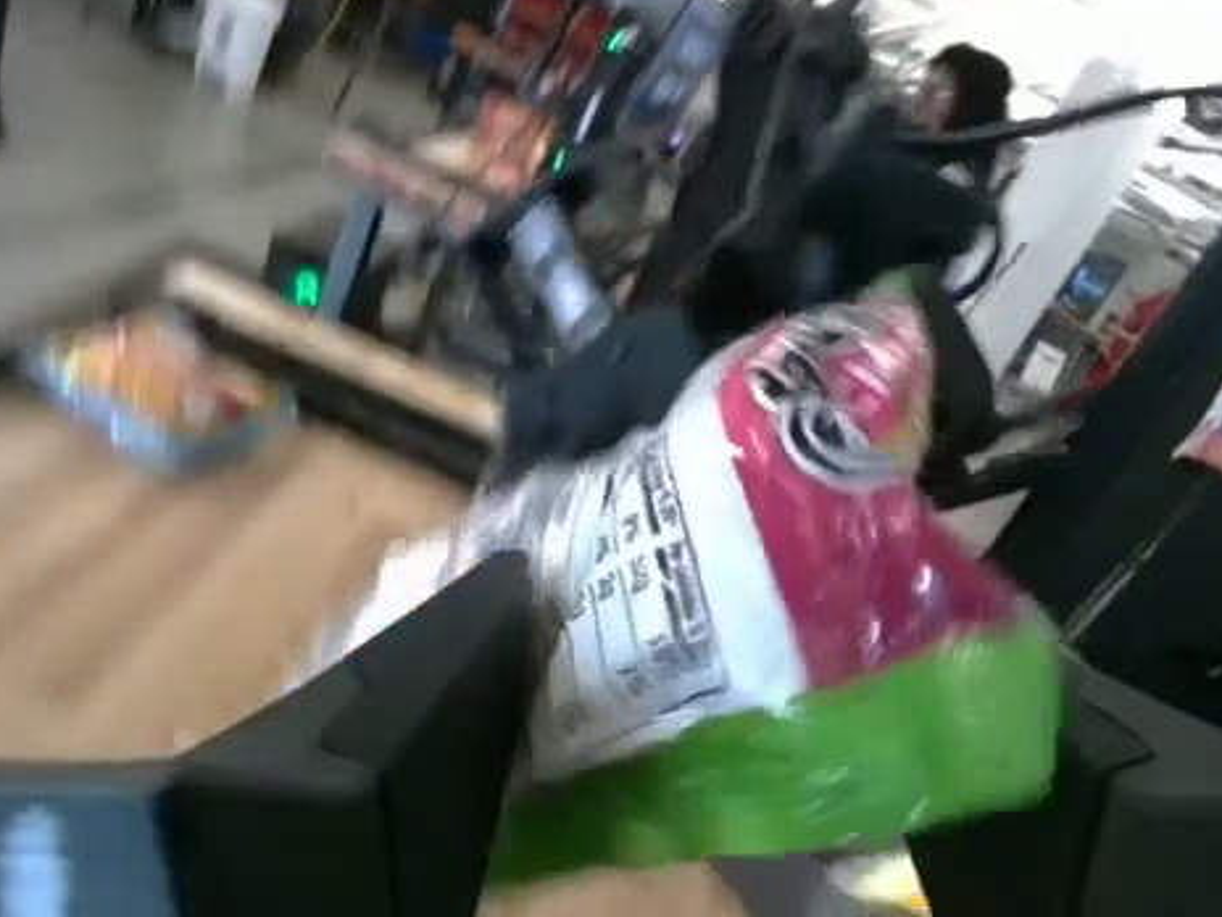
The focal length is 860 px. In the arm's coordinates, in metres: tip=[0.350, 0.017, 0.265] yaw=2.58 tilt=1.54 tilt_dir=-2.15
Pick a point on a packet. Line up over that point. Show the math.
Packet: at (788, 602)
Where the gripper would land: below the image
Offset right in the image ≈ -0.002 m
Offset up in the image ≈ -0.026 m, ignoring height (the point only appears above the landing spot because of the viewpoint)
Image right, in the arm's axes = (cos(yaw), sin(yaw)) = (cos(2.58), sin(2.58)) = (-0.846, 0.533)
Image up, in the arm's axes = (-sin(yaw), cos(yaw)) = (-0.533, -0.846)
Move = offset right * image right + offset up * image up = -0.002 * (-0.846, 0.533) + (-0.026) * (-0.533, -0.846) = (0.016, 0.021) m
Goal = tip + move = (0.350, 0.017) + (0.016, 0.021) = (0.366, 0.038) m
Length of the move = sqrt(0.016^2 + 0.021^2) = 0.026 m
Lined up before moving (within 0.02 m)? 0.026 >= 0.02, so no
